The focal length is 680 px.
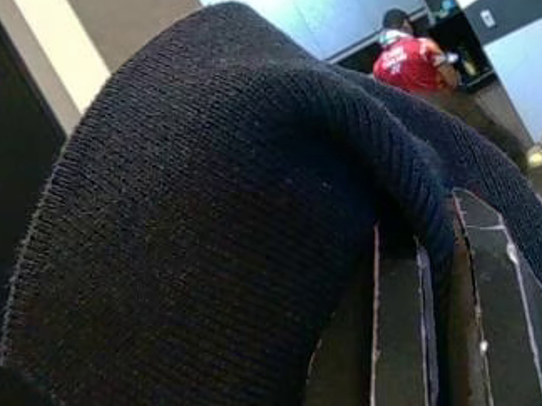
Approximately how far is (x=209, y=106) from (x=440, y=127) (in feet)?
0.163

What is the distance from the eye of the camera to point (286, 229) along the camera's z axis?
93 mm

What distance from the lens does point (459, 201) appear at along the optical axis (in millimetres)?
102

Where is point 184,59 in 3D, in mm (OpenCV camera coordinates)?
(-13, -22, 107)

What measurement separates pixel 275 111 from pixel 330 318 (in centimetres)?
2.9

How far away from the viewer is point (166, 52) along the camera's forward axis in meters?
0.108

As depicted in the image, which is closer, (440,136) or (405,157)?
(405,157)

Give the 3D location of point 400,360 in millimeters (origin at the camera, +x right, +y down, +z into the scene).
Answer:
(14, 17, 75)

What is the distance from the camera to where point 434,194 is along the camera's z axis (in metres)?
0.092

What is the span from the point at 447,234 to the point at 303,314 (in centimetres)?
2.2

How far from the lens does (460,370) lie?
75 millimetres

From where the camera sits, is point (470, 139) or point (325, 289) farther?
point (470, 139)

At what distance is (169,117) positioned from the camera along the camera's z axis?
98 millimetres

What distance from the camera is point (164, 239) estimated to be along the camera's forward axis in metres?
0.095

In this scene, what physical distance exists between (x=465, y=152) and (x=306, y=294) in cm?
5.2

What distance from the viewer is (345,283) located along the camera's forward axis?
93 mm

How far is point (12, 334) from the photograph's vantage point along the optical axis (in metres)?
0.101

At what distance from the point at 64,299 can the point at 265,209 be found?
29 millimetres

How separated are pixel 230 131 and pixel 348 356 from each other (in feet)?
0.113

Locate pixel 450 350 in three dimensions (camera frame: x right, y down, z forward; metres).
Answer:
(0.021, 0.017, 0.080)
